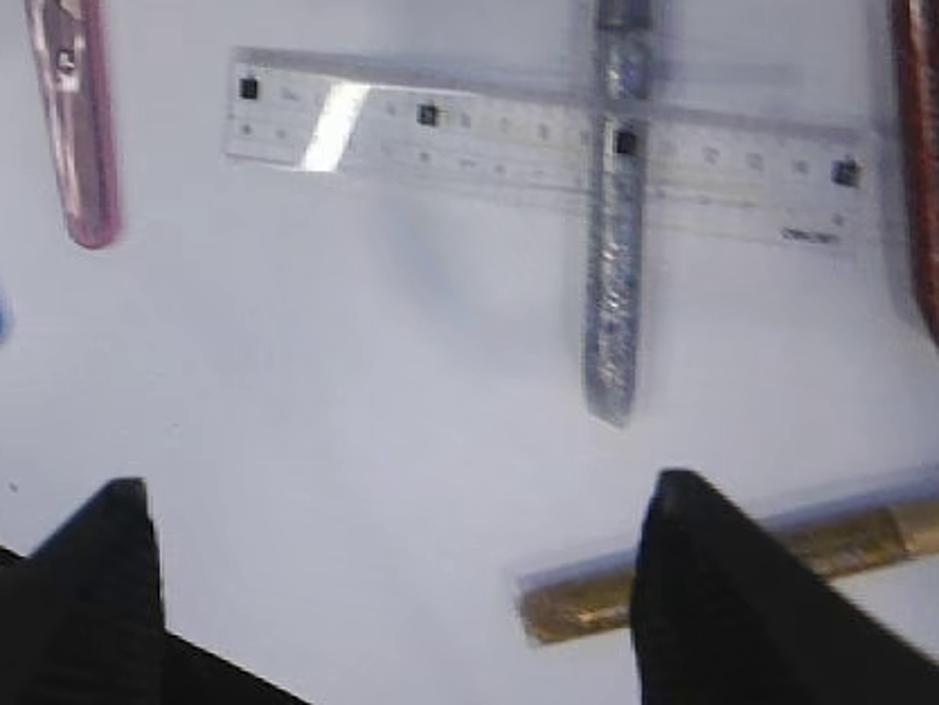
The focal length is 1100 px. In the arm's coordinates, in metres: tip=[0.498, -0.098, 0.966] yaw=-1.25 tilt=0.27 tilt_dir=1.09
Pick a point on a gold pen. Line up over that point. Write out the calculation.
Gold pen: pixel (872, 539)
Going straight down, the gripper lands at: (507, 218)
Gap right in the image ≈ 0.093 m
Gap up in the image ≈ -0.075 m
Image right, in the arm's axes = (cos(yaw), sin(yaw)) = (cos(-1.25), sin(-1.25)) = (0.315, -0.949)
Image up, in the arm's axes = (-sin(yaw), cos(yaw)) = (0.949, 0.315)
Move = gap right * image right + gap up * image up = 0.093 * (0.315, -0.949) + (-0.075) * (0.949, 0.315) = (-0.042, -0.112) m
New position = tip + move = (0.498, -0.098) + (-0.042, -0.112) = (0.456, -0.210) m
Distance to move = sqrt((-0.042)^2 + (-0.112)^2) = 0.120 m
Lined up before moving (within 0.02 m)? 0.120 >= 0.02, so no
